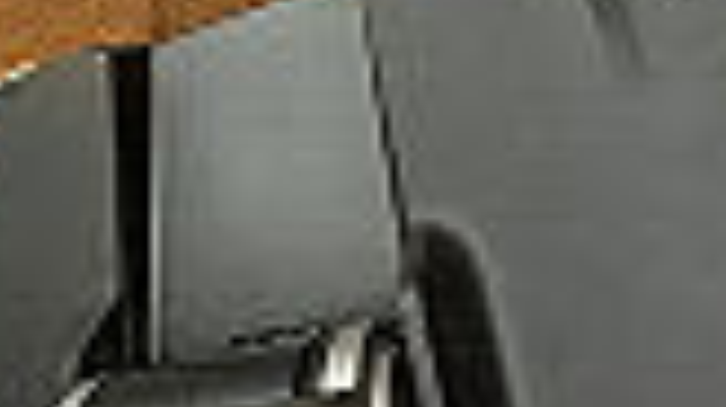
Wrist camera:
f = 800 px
Is it point <252, 384> or point <305, 48> that's farther from the camera? Tell me briefly.
Answer: point <305, 48>
What's the depth to point <101, 207> (cm)? Tell me briefly.
Answer: Point <101, 207> sits about 52.2 cm away.
which is deeper point <261, 181> or point <677, 225>
Tell me briefly.
Answer: Point <261, 181> is farther.
What's farther from the viewpoint: point <367, 278> or point <367, 376>? Tell me briefly.
Answer: It would be point <367, 278>.
Straight-line distance, point <367, 376> to point <305, 48> (cm)? Tell me briefly.
Answer: Around 23.6 cm.
Can you measure point <101, 207> to point <252, 384> (cm)? Tell me briefly.
Answer: Best guess: 21.7 cm.
I'm wondering how far point <677, 225> is from point <367, 278>. Report lengths in cm. Tell me briefly.
Answer: Straight line: 16.7 cm.
